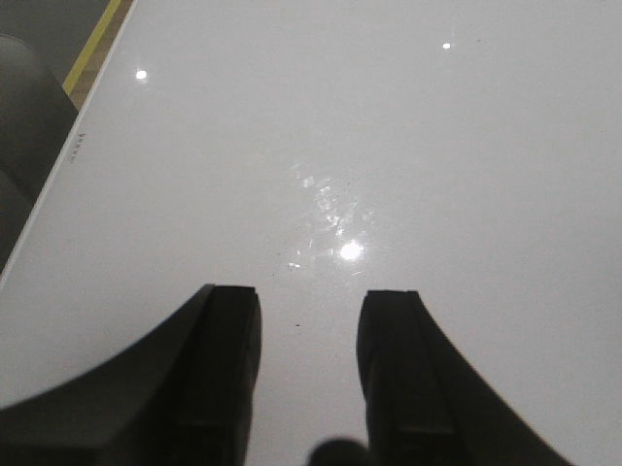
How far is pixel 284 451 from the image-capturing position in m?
0.34

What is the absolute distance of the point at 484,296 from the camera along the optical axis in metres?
0.38

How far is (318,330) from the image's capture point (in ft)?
1.25

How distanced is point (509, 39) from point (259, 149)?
1.045 ft

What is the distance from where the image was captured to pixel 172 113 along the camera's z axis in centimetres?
55.3

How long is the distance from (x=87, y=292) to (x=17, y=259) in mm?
91

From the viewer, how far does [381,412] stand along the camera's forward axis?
0.278 ft

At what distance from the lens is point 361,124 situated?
50.7 cm

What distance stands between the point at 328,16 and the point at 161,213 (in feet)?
1.13

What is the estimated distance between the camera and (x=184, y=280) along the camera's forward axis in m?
0.42

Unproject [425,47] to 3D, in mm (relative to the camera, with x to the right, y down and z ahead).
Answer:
(134, -195, 567)

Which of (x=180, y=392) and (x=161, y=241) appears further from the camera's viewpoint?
(x=161, y=241)

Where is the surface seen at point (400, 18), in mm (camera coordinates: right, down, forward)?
(112, -242, 603)

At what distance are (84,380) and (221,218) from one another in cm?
38.6

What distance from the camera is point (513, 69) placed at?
20.72 inches

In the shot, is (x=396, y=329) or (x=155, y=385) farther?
(x=396, y=329)

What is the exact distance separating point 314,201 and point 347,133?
0.303 feet

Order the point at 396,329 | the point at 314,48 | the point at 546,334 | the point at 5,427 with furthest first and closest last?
the point at 314,48 → the point at 546,334 → the point at 396,329 → the point at 5,427

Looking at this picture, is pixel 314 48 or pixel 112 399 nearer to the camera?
pixel 112 399

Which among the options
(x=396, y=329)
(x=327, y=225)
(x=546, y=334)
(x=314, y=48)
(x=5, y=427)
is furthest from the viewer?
(x=314, y=48)

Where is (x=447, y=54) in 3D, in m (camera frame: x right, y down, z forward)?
(0.157, -0.181, 0.554)

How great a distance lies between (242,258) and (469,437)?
0.37 meters

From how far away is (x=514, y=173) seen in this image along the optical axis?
44.7cm
